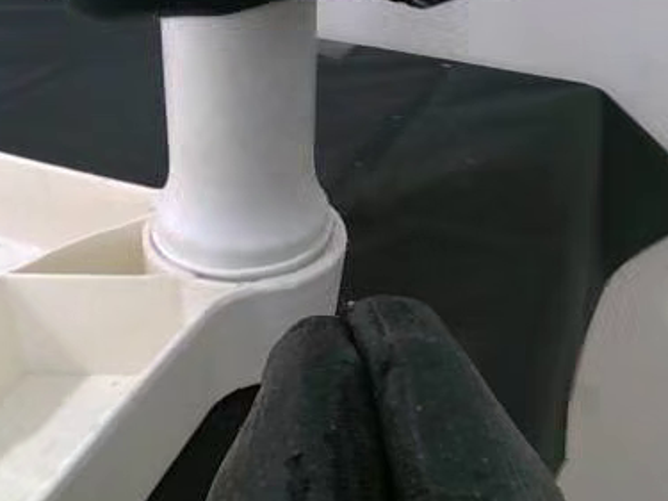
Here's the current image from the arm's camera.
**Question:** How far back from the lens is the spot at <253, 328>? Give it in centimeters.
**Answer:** It's about 21.8 centimeters away.

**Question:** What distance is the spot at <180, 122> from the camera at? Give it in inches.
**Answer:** Around 7.9 inches.

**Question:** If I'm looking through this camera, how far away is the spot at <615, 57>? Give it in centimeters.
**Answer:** Close to 46.2 centimeters.

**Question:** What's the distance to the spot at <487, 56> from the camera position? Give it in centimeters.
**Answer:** Approximately 49.3 centimeters.

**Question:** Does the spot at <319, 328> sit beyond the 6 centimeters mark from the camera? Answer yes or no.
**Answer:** yes

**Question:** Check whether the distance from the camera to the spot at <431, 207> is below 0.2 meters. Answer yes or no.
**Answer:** no

